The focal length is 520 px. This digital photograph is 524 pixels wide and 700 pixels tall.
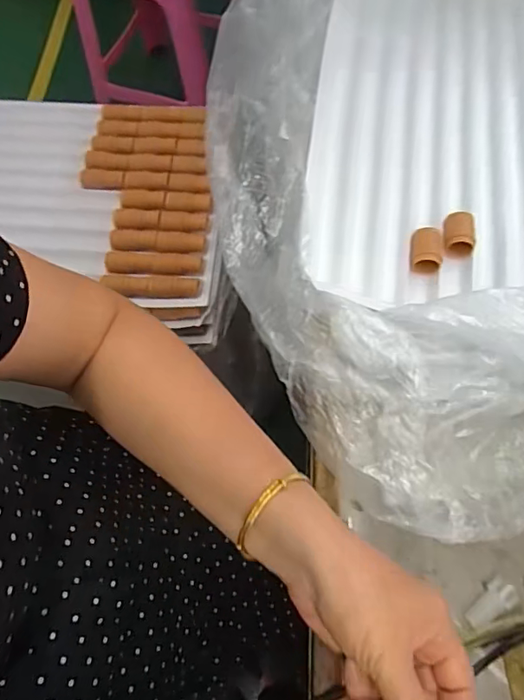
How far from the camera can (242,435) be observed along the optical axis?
31.8cm

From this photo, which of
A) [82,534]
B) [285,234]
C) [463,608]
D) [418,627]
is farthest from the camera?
[285,234]

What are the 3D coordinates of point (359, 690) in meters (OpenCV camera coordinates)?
(0.051, 0.178, 0.280)

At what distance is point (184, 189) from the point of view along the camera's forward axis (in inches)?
25.45

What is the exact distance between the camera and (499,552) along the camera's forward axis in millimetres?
377

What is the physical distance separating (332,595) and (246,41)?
46.7 cm

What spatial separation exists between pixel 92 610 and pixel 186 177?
0.508 meters

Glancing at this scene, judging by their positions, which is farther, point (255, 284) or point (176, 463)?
point (255, 284)

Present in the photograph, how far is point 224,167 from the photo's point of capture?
0.440 metres

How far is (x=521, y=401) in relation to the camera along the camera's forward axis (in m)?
0.387

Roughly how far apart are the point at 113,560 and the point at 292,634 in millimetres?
229

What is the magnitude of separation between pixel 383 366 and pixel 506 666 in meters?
0.212

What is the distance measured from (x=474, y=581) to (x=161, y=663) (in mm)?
221

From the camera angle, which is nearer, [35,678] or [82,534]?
[35,678]

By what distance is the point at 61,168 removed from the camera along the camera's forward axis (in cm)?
68.2

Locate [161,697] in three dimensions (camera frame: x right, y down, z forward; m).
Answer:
(-0.065, 0.227, 0.353)

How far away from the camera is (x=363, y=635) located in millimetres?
265

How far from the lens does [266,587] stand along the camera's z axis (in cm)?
46.1

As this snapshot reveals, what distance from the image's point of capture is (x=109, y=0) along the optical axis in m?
1.321

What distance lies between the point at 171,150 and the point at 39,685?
593 mm

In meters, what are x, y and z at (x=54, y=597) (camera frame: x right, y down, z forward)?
(-0.112, 0.133, 0.291)

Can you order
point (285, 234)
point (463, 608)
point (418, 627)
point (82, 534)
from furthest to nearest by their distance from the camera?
1. point (285, 234)
2. point (463, 608)
3. point (82, 534)
4. point (418, 627)
